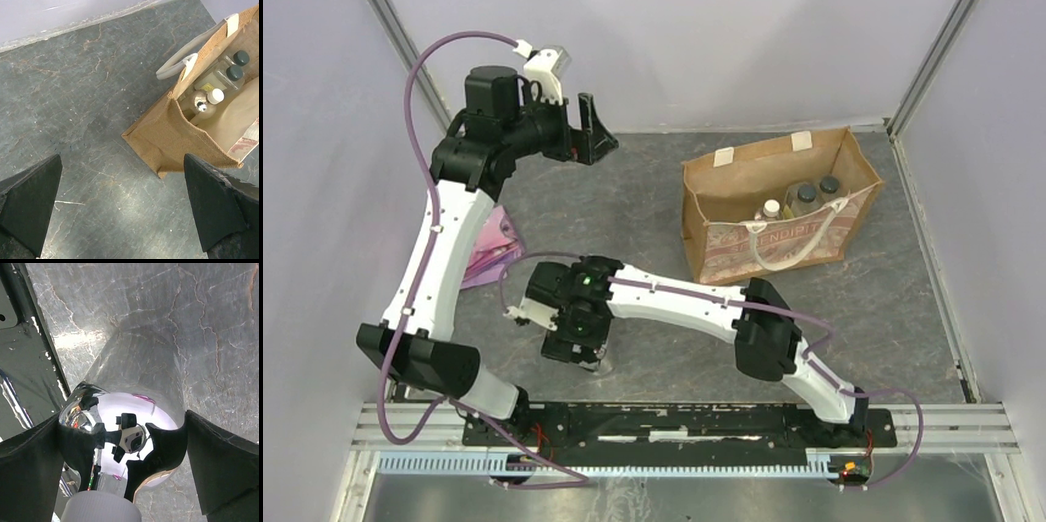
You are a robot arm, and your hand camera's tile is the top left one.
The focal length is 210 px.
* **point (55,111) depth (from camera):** 49.6 centimeters
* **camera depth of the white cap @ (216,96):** 44.8 centimeters
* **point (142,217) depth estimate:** 49.4 centimeters
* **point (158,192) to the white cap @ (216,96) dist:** 26.4 centimeters
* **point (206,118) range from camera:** 49.2 centimeters
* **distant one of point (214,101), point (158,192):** Point (158,192)
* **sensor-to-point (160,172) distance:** 52.7 centimeters
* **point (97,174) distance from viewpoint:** 48.8 centimeters
